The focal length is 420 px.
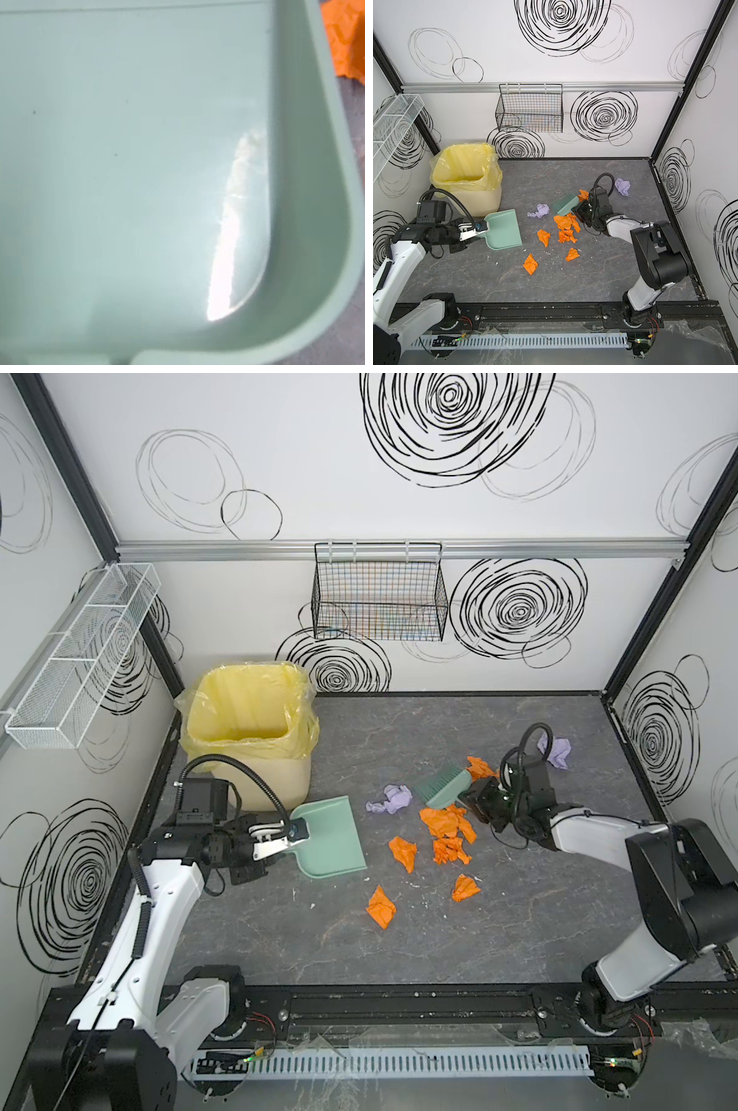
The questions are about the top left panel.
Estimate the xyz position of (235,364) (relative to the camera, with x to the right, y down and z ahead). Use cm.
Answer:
(1.1, 3.6, 9.1)

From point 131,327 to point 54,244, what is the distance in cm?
3.2

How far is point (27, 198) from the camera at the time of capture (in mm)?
124

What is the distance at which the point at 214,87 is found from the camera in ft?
0.478

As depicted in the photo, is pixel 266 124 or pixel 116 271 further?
pixel 266 124

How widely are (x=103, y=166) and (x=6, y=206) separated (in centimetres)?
3.3

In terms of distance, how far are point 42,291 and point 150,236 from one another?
37 mm

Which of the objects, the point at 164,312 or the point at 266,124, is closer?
the point at 164,312

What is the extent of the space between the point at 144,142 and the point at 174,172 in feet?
0.042

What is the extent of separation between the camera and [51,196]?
0.413 feet

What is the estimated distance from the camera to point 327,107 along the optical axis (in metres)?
0.126

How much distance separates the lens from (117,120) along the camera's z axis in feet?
0.449

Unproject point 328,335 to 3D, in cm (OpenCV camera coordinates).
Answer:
(6.6, 6.9, 21.5)

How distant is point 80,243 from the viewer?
12.4 centimetres

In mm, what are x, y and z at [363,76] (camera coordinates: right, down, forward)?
(81, -45, 236)

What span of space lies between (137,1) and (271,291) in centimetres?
9.8

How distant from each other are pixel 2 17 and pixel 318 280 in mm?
123

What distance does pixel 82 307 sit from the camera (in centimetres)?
11.9

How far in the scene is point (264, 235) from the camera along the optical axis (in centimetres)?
13.5

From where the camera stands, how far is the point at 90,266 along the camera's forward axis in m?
0.122
